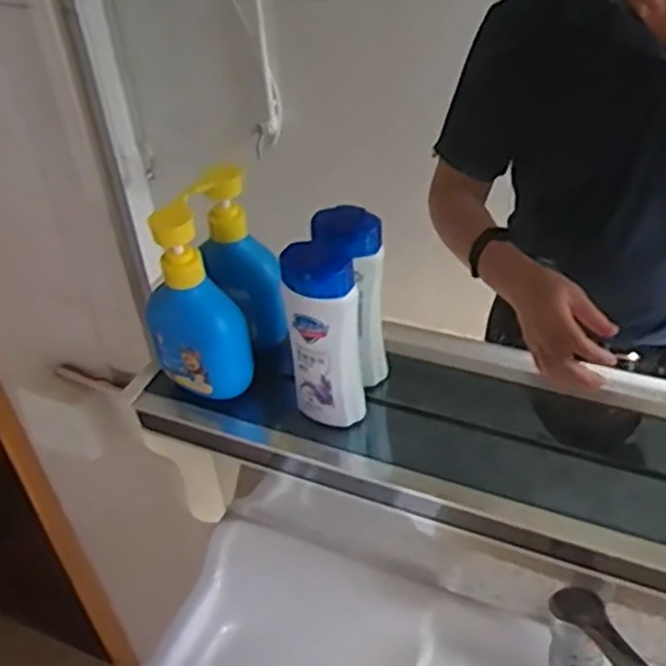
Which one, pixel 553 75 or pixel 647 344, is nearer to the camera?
pixel 553 75

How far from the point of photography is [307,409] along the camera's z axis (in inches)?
23.89

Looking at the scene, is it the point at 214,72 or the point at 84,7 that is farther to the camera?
the point at 214,72

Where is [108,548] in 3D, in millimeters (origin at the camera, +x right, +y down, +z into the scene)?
(-398, 383, 1359)

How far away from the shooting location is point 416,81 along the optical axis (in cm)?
195.1

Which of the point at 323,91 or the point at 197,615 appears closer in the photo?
the point at 197,615

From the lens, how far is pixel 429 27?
1.850 metres

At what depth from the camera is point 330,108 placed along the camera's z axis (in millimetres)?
2000

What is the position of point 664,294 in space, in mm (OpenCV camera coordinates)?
(426, -49, 956)

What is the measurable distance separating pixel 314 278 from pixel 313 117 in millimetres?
1584

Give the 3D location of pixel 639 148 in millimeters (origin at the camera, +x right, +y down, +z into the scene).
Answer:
(365, -220, 882)

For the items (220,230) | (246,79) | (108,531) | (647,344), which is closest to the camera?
(220,230)

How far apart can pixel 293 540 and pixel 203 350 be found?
0.333 meters

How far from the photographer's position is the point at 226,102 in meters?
2.087

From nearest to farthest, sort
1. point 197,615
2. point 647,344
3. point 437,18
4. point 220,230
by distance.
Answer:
point 220,230 → point 197,615 → point 647,344 → point 437,18

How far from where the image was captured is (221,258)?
25.00 inches

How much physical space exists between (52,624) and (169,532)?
0.655m

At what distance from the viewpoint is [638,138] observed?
87.8 centimetres

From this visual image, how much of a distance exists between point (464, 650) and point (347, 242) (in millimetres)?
454

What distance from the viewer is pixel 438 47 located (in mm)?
1892

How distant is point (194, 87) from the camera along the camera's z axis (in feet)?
6.948

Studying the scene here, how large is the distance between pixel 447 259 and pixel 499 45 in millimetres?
1218

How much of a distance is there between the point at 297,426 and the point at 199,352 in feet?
0.333
